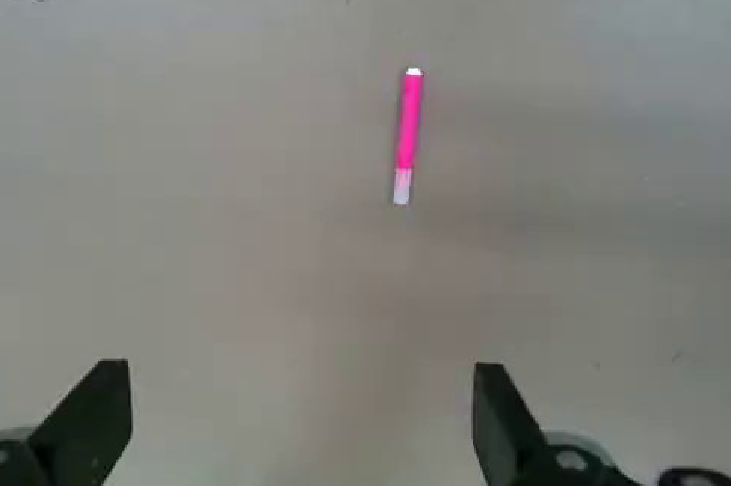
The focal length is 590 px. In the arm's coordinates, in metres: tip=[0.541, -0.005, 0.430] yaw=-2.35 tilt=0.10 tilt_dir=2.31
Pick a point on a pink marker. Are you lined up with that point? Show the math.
Pink marker: at (413, 76)
Spot straight below the gripper: (337, 135)
Gap right in the picture ≈ 0.072 m
Gap up in the picture ≈ 0.058 m
Picture right, in the arm's axes = (cos(yaw), sin(yaw)) = (cos(-2.35), sin(-2.35)) = (-0.703, -0.711)
Picture up, in the arm's axes = (-sin(yaw), cos(yaw)) = (0.711, -0.703)
Move = gap right × picture right + gap up × picture up = 0.072 × (-0.703, -0.711) + 0.058 × (0.711, -0.703) = (-0.009, -0.092) m
New position = tip + move = (0.541, -0.005) + (-0.009, -0.092) = (0.532, -0.097) m
Length of the move = √((-0.009)² + (-0.092)²) = 0.092 m
Lined up (within 0.02 m)? 0.092 ≥ 0.02, so no
